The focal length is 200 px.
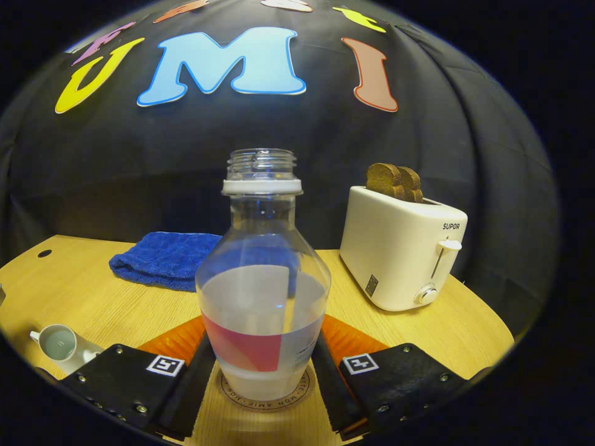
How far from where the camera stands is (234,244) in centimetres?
8.2

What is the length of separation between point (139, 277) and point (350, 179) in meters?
0.447

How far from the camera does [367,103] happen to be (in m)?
0.342

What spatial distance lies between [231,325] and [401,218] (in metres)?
0.210

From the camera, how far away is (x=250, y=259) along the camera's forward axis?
77 mm

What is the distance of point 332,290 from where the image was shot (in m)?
0.292

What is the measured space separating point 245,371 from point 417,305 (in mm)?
248

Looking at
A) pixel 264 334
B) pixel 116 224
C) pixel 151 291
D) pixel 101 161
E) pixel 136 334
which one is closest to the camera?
pixel 264 334

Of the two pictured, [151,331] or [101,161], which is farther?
[101,161]

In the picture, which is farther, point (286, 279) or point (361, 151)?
point (361, 151)

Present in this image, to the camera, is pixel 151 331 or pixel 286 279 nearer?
pixel 286 279

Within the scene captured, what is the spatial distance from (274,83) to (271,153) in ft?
1.135

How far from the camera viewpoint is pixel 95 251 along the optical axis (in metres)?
0.273

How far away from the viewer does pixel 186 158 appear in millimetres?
313

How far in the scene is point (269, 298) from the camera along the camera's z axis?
7.2 centimetres

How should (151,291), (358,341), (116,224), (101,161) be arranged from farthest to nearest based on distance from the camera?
1. (116,224)
2. (101,161)
3. (151,291)
4. (358,341)

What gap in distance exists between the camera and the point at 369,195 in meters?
0.286

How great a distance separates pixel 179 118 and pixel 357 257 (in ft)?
1.437

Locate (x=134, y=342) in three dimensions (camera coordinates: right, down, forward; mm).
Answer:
(-179, 160, 125)

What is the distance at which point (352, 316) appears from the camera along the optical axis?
0.233 metres

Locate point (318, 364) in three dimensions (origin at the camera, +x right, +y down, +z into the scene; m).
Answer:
(0.017, 0.093, 0.086)

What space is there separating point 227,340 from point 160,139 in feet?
1.324

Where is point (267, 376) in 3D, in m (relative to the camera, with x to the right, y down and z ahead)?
(-0.012, 0.104, 0.082)
